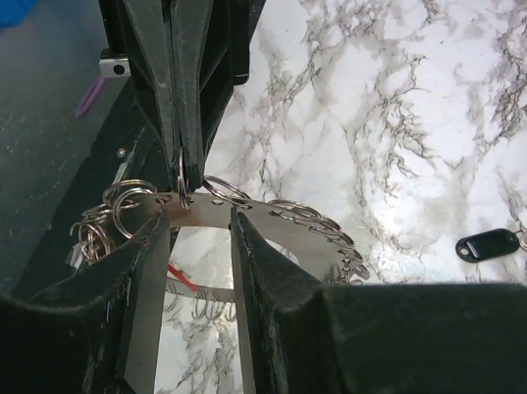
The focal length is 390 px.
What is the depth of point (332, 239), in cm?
17.3
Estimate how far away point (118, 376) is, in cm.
7.2
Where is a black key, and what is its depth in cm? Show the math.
Position in the image: (500, 242)
Edges: (484, 233), (490, 257)
Size in the image = √((490 - 484)² + (257 - 233)²) = 25 px
Physical size ≈ 2.1 cm
Depth = focal length · physical size / size in the image = 390 · 2.1 / 25 = 32.8 cm
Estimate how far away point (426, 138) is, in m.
0.391
